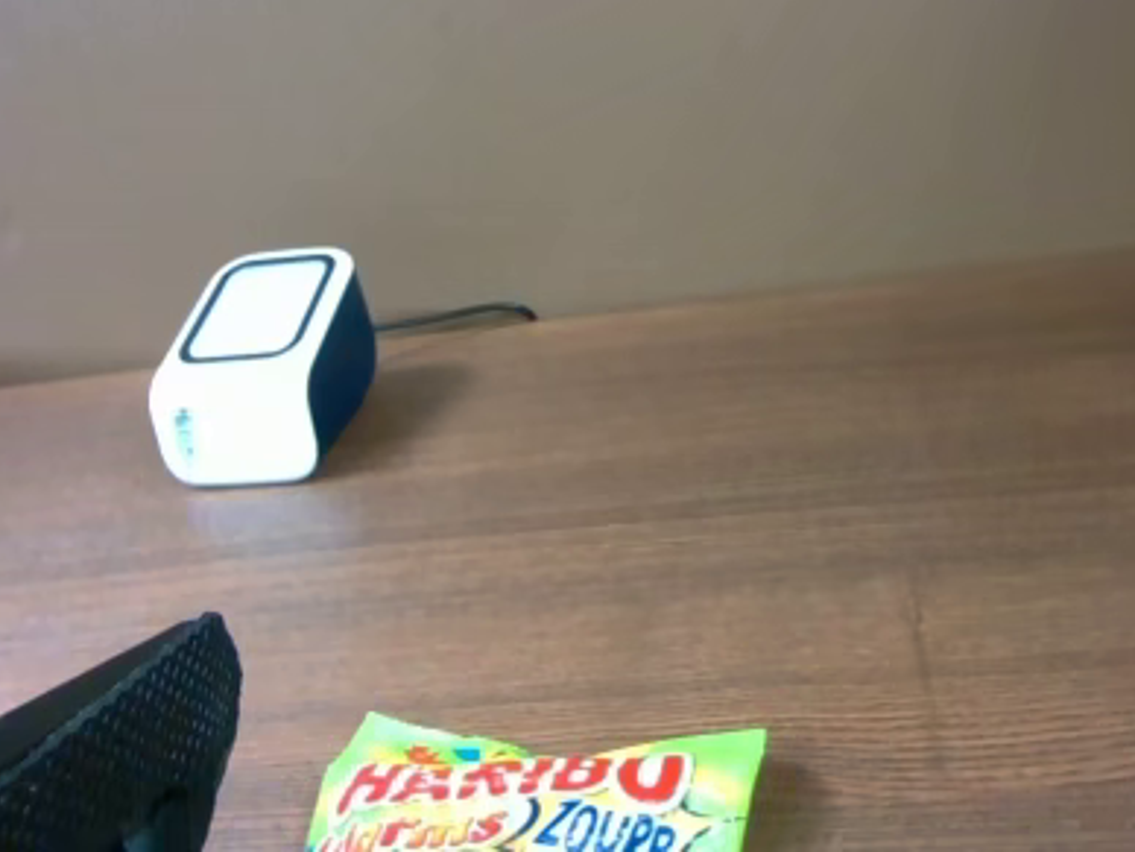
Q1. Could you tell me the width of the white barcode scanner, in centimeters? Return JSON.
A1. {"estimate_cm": 10.9}

